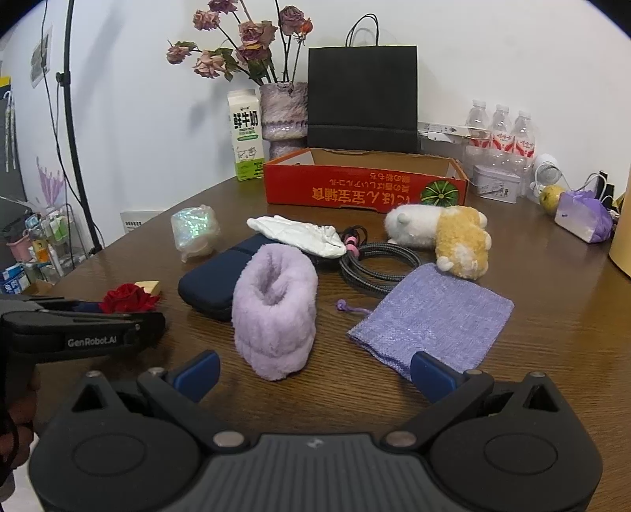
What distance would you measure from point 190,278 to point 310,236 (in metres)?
0.122

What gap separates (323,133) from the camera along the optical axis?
605mm

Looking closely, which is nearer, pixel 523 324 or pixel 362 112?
pixel 523 324

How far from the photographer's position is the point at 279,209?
465mm

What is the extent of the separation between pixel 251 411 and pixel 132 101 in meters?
1.203

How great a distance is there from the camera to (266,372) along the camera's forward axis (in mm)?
174

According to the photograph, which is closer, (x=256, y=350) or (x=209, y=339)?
(x=256, y=350)

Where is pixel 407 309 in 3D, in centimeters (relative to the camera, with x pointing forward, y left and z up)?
(21.7, -7.0, -1.9)

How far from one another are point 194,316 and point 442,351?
202 mm

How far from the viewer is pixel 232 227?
0.407m

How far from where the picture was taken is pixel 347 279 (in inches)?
11.01

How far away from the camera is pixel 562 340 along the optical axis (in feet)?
0.617

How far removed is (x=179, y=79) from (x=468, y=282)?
3.319ft

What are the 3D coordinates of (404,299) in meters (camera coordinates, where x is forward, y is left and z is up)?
(0.225, -0.070, -0.012)

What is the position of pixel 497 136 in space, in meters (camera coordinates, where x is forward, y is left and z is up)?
(0.523, -0.419, 0.344)

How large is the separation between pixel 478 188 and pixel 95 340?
667 millimetres

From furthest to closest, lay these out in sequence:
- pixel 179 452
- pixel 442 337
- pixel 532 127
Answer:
pixel 532 127
pixel 442 337
pixel 179 452

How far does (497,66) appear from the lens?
0.458 metres

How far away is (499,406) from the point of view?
7.5 centimetres

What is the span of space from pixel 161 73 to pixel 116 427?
1.122 metres

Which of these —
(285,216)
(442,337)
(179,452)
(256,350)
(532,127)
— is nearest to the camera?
(179,452)

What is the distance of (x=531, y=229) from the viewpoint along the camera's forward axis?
0.400m
